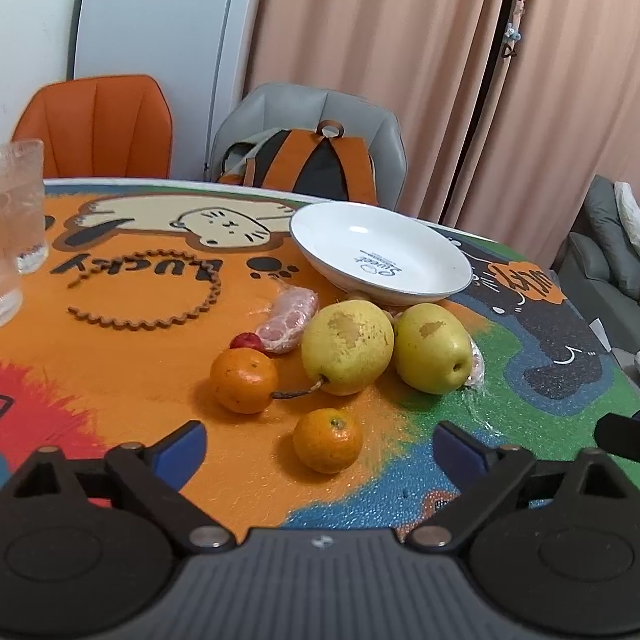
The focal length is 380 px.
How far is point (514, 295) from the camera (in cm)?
47.1
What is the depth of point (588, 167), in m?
1.538
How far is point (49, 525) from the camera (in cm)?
5.2
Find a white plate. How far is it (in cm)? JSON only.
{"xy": [381, 255], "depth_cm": 44.8}
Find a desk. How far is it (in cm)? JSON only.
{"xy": [131, 383], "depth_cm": 23.9}
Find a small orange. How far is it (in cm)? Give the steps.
Location: (328, 440)
Endpoints: (291, 442), (363, 442)
Apparent size = 363 - 291 = 72 px
Physical size: about 4.2 cm
Distance from the camera = focal length * physical size / apparent size = 380 * 4.2 / 72 = 22.2 cm
